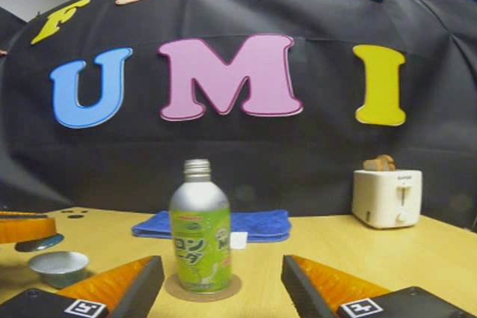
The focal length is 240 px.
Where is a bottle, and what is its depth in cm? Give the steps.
Position in the image: (199, 209)
Endpoints: (171, 227), (230, 225)
Size in the image = sqrt((230 - 171)**2 + (227 - 225)**2) = 59 px
Physical size ~ 6.0 cm
Depth = focal length * physical size / size in the image = 240 * 6.0 / 59 = 24.4 cm
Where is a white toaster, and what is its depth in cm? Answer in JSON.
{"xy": [386, 204], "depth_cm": 39.3}
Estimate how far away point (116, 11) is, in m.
0.533
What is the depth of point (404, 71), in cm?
44.4
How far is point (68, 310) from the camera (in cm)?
6.3
